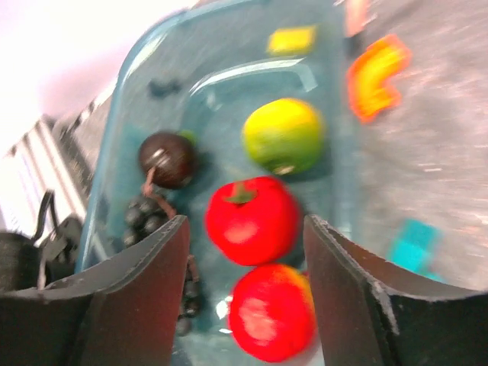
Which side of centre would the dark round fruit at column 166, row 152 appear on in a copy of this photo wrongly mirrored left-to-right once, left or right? right
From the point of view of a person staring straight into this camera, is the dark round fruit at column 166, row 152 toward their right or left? right
